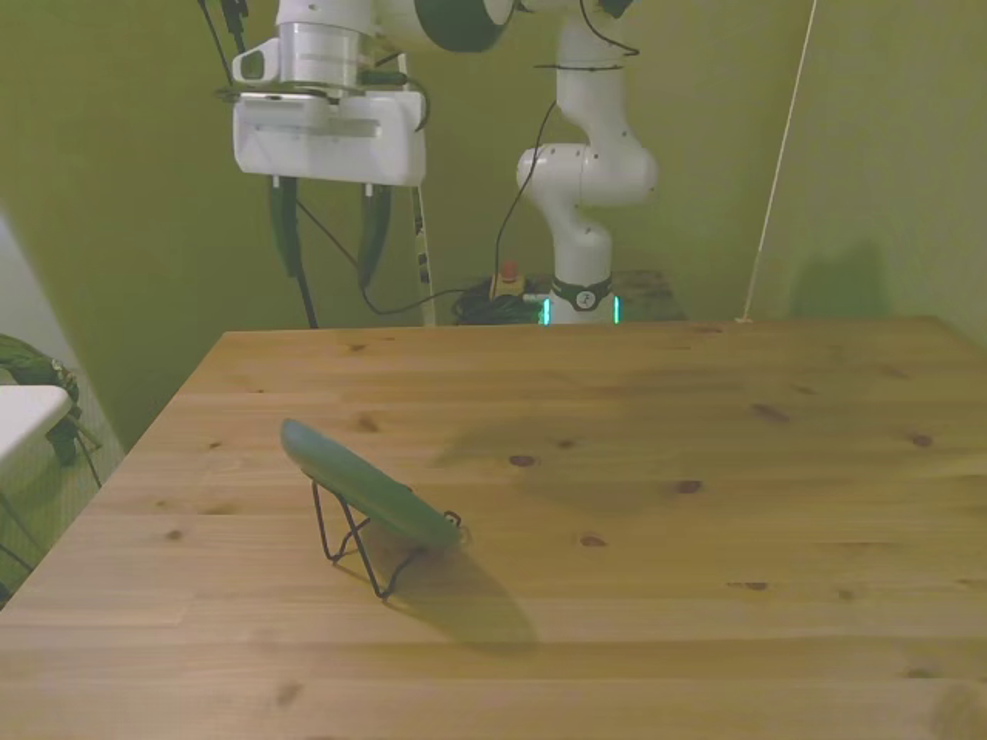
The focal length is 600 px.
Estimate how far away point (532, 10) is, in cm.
89.3
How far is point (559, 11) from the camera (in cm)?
87.1
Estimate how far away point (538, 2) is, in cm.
86.2
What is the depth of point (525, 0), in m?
0.87
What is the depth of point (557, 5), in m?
0.85
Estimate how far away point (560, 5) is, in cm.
85.5
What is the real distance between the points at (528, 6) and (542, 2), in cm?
3.3
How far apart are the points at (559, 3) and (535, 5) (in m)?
0.04
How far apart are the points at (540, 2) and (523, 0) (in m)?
0.03
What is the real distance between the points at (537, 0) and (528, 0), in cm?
1.7
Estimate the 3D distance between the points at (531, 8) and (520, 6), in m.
0.02
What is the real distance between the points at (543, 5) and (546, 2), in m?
0.01
